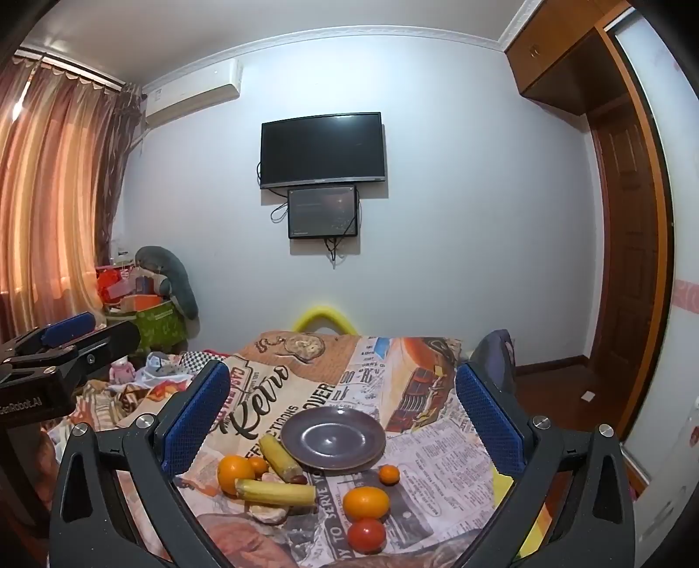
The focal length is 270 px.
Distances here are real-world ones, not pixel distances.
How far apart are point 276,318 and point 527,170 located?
6.378ft

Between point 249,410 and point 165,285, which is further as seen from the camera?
point 165,285

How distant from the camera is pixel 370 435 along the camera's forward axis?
0.466 m

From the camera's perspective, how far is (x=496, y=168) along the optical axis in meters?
1.382

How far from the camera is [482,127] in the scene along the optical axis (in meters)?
1.341

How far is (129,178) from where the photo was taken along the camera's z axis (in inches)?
63.12

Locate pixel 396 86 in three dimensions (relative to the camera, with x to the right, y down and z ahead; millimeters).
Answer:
(351, -1304, 1348)

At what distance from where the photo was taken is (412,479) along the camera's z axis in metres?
0.349

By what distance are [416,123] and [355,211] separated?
698 mm

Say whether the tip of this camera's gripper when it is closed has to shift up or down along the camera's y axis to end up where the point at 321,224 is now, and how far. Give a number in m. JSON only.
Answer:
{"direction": "up", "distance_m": 0.397}

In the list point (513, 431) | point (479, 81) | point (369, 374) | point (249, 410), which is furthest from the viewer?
point (479, 81)

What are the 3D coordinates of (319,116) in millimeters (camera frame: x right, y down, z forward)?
(-135, -1037, 1371)

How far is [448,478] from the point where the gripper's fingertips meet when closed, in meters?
0.385

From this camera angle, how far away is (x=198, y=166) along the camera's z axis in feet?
5.090

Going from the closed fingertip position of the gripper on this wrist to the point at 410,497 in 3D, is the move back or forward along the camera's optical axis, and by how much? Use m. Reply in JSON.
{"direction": "forward", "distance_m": 0.182}

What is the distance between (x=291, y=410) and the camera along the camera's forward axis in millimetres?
565

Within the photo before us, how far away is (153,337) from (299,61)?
2075 mm

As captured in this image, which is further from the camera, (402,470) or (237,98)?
(237,98)

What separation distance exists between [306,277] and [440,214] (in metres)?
0.888

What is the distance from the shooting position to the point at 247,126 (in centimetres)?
148.1

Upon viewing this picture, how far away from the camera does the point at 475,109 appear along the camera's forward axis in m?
1.321

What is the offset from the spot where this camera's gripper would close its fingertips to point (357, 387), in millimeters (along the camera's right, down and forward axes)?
(38, 212, 529)

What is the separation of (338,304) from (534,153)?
1.710 meters

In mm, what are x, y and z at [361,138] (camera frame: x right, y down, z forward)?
(113, -869, 1377)

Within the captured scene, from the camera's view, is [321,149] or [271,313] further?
[271,313]

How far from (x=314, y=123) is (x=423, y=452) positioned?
163.4cm

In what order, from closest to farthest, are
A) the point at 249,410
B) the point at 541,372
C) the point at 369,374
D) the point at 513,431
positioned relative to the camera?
the point at 513,431, the point at 249,410, the point at 369,374, the point at 541,372
